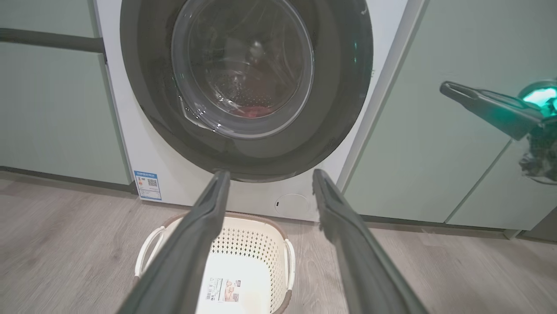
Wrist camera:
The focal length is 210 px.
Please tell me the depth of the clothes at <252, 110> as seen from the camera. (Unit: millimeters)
542 millimeters
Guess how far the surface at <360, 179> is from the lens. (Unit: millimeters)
632 millimeters
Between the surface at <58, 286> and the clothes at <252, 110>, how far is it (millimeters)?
628 millimeters
